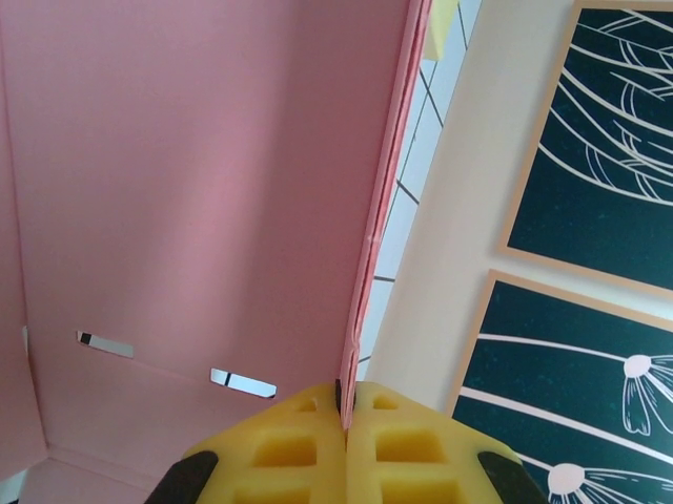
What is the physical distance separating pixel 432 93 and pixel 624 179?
0.24 meters

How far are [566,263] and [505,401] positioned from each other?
18.0 cm

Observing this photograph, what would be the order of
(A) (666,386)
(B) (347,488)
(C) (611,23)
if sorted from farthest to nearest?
(C) (611,23), (A) (666,386), (B) (347,488)

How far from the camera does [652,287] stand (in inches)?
17.74

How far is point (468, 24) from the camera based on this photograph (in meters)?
0.48

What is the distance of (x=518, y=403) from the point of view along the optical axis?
0.49 metres

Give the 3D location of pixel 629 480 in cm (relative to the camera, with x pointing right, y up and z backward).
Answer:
(31.5, -24.1, -44.2)

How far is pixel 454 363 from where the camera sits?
0.52 metres

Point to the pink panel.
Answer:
(199, 180)

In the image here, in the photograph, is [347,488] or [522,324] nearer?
[347,488]

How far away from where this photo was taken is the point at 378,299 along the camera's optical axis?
0.47 meters

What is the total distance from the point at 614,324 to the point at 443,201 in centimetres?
24.2

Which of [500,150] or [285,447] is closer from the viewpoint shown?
[285,447]

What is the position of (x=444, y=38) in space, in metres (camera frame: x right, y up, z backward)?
(0.075, 0.152, -0.288)

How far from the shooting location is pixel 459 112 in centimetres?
54.1

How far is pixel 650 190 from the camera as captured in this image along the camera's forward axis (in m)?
0.46

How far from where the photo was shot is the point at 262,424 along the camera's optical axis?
0.235ft

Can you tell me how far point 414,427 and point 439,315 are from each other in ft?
1.57
